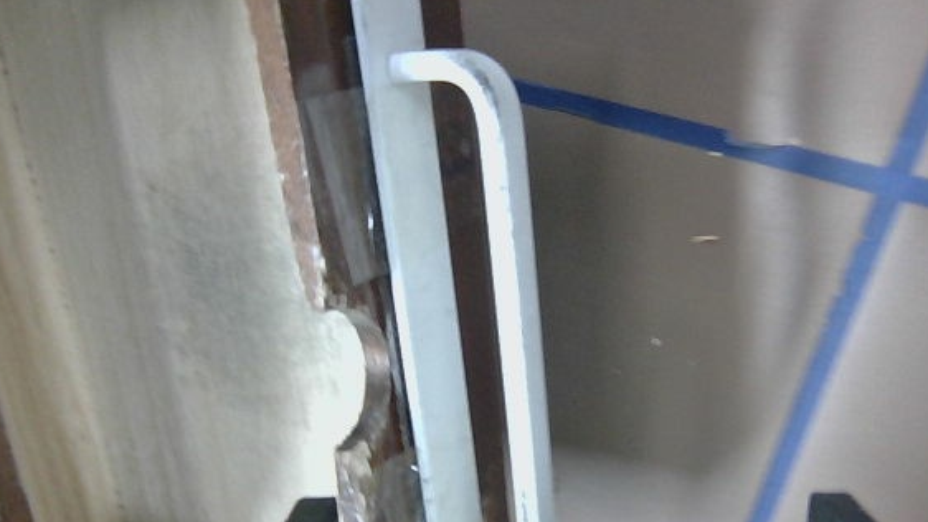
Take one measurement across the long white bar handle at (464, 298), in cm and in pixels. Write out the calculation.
Actual size ~ 3.8 cm
Edge pixels: (396, 308), (535, 288)
Apparent size = sqrt((535 - 396)**2 + (308 - 288)**2) = 140 px
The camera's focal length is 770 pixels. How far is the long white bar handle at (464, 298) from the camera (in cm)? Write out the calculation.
Distance from the camera = focal length * actual size / apparent size = 770 * 3.8 / 140 = 20.9 cm
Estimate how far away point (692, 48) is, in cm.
29.9
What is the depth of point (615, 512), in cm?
39.1
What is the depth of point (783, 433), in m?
0.329
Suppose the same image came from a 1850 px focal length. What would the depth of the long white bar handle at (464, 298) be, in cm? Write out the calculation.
Distance from the camera = focal length * actual size / apparent size = 1850 * 3.8 / 140 = 50.2 cm
